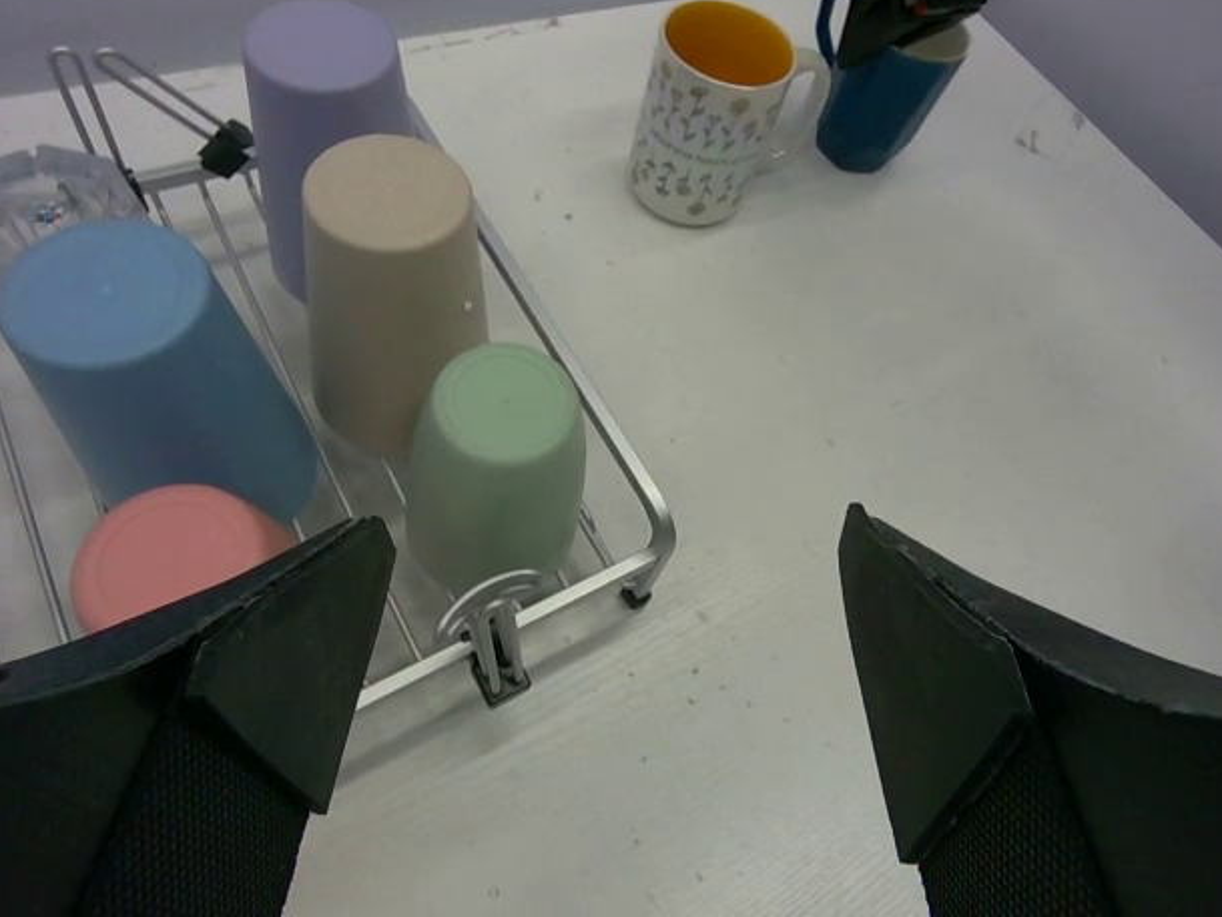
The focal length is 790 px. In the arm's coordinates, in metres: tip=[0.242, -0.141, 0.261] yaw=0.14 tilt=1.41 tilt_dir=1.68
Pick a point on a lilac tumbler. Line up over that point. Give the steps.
Lilac tumbler: pixel (324, 63)
Going straight down, the gripper lands at: (526, 787)
Error right in the picture ~ -0.110 m
Error up in the picture ~ 0.235 m
Picture right, in the arm's axes = (cos(yaw), sin(yaw)) = (cos(0.14), sin(0.14)) = (0.990, 0.140)
Picture up, in the arm's axes = (-sin(yaw), cos(yaw)) = (-0.140, 0.990)
Move = error right * picture right + error up * picture up = -0.110 * (0.990, 0.140) + 0.235 * (-0.140, 0.990) = (-0.142, 0.217) m
New position = tip + move = (0.242, -0.141) + (-0.142, 0.217) = (0.100, 0.076) m
Length of the move = sqrt((-0.142)**2 + 0.217**2) = 0.259 m
Lined up already (within 0.02 m)? 0.259 >= 0.02, so no
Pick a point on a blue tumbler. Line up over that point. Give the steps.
Blue tumbler: pixel (123, 330)
Going straight down, the gripper lands at: (526, 787)
Error right in the picture ~ -0.141 m
Error up in the picture ~ 0.098 m
Picture right, in the arm's axes = (cos(yaw), sin(yaw)) = (cos(0.14), sin(0.14)) = (0.990, 0.140)
Picture up, in the arm's axes = (-sin(yaw), cos(yaw)) = (-0.140, 0.990)
Move = error right * picture right + error up * picture up = -0.141 * (0.990, 0.140) + 0.098 * (-0.140, 0.990) = (-0.153, 0.077) m
New position = tip + move = (0.242, -0.141) + (-0.153, 0.077) = (0.089, -0.064) m
Length of the move = sqrt((-0.153)**2 + 0.077**2) = 0.171 m
Lined up already (within 0.02 m)? 0.171 >= 0.02, so no
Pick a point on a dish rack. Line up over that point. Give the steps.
Dish rack: pixel (47, 496)
Going straight down, the gripper lands at: (526, 787)
Error right in the picture ~ -0.240 m
Error up in the picture ~ 0.121 m
Picture right, in the arm's axes = (cos(yaw), sin(yaw)) = (cos(0.14), sin(0.14)) = (0.990, 0.140)
Picture up, in the arm's axes = (-sin(yaw), cos(yaw)) = (-0.140, 0.990)
Move = error right * picture right + error up * picture up = -0.240 * (0.990, 0.140) + 0.121 * (-0.140, 0.990) = (-0.255, 0.086) m
New position = tip + move = (0.242, -0.141) + (-0.255, 0.086) = (-0.013, -0.055) m
Length of the move = sqrt((-0.255)**2 + 0.086**2) = 0.269 m
Lined up already (within 0.02 m)? 0.269 >= 0.02, so no
